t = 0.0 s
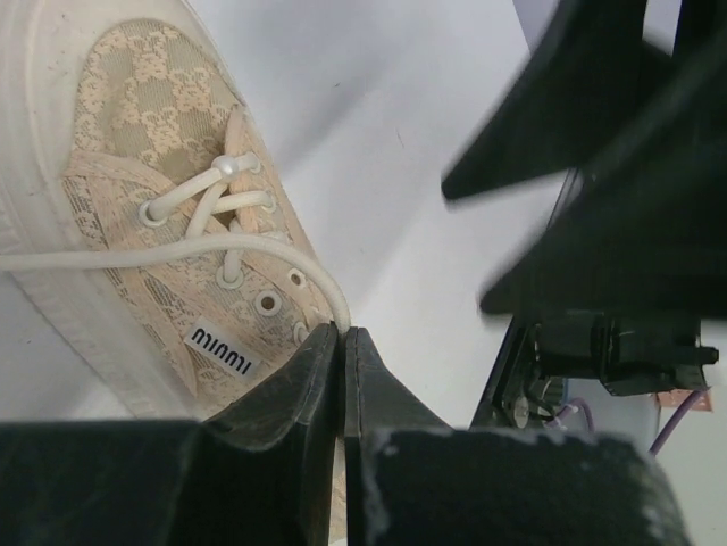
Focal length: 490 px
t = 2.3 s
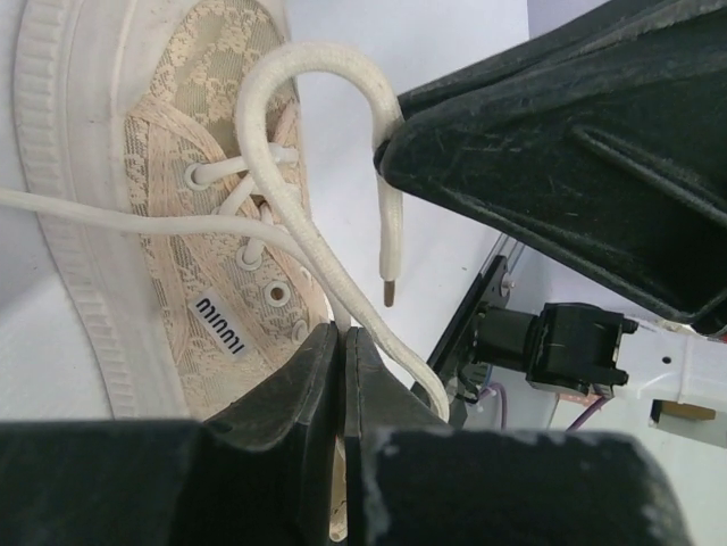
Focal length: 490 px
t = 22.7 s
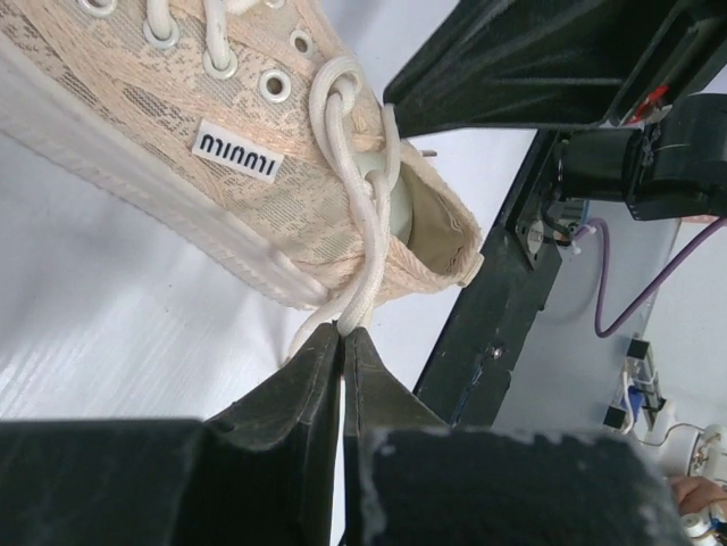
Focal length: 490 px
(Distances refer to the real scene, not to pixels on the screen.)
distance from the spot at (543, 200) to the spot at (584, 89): 10.8 inches
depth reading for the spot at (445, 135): 12.6 inches
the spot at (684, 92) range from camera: 6.4 inches
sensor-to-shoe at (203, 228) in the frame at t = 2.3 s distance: 6.3 inches
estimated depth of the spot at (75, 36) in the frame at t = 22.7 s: 4.8 inches
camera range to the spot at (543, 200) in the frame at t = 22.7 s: 16.9 inches
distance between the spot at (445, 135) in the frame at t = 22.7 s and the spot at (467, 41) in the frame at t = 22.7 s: 6.3 inches
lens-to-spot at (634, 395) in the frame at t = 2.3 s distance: 16.3 inches
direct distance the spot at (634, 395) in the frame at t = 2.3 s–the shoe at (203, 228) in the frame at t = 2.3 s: 15.6 inches
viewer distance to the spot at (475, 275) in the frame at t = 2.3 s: 20.9 inches
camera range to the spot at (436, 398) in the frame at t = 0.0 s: 14.2 inches
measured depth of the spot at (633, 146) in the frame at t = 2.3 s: 3.6 inches
